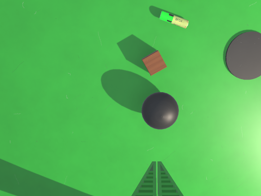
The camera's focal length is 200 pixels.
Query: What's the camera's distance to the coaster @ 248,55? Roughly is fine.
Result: 355 mm.
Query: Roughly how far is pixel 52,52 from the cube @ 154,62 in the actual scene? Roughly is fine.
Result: 185 mm.
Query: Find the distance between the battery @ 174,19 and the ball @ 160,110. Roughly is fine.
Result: 158 mm.
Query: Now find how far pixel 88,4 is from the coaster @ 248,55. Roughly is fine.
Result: 304 mm.
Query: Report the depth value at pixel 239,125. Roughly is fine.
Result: 393 mm.
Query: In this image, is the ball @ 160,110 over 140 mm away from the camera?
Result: Yes.
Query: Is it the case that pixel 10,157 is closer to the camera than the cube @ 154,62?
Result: No.
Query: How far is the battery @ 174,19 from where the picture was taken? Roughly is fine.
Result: 340 mm.
